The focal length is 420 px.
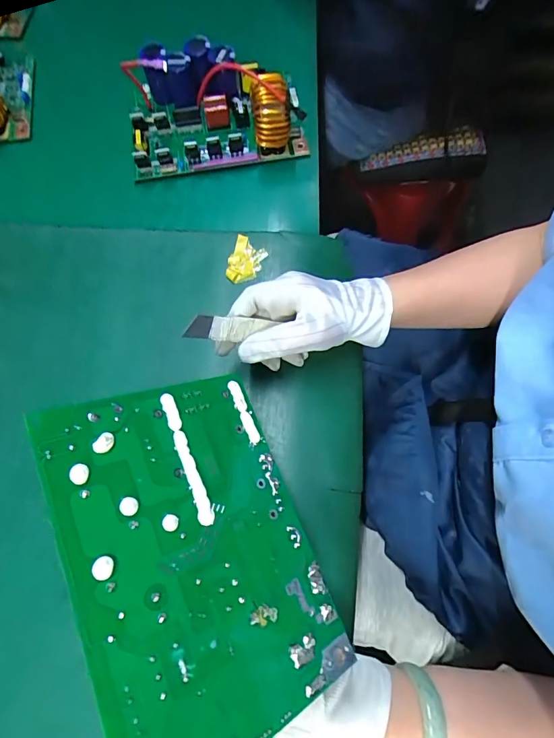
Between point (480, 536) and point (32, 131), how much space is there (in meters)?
0.67

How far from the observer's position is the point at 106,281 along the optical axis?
0.41 metres

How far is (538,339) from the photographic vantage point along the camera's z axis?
346 millimetres

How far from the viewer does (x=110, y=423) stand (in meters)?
0.25

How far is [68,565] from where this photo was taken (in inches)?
8.05

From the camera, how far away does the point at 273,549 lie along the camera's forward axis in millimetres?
261

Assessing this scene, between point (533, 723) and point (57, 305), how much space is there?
0.51 meters

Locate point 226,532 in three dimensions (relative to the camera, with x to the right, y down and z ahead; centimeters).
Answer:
(-3.0, 9.8, 25.1)

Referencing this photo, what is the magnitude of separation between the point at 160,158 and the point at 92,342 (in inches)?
8.36

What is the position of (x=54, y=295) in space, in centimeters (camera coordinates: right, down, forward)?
(-21.7, -7.1, 40.8)

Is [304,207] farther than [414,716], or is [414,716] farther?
[304,207]

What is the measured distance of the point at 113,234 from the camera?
0.44 m

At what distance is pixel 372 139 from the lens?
2.482 ft

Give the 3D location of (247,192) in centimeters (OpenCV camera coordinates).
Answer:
(-3.2, -19.1, 45.1)

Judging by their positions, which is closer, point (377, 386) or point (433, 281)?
point (433, 281)

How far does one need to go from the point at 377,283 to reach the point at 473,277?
87 millimetres

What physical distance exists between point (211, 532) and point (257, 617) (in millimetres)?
53

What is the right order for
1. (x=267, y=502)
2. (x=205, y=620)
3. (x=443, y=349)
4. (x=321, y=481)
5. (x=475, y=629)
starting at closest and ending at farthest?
1. (x=205, y=620)
2. (x=267, y=502)
3. (x=321, y=481)
4. (x=475, y=629)
5. (x=443, y=349)

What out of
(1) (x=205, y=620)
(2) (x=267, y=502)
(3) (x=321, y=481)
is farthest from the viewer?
(3) (x=321, y=481)

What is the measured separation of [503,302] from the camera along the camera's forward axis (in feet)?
1.27

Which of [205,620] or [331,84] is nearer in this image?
[205,620]

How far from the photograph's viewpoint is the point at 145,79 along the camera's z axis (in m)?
0.47

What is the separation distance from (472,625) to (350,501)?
180 millimetres
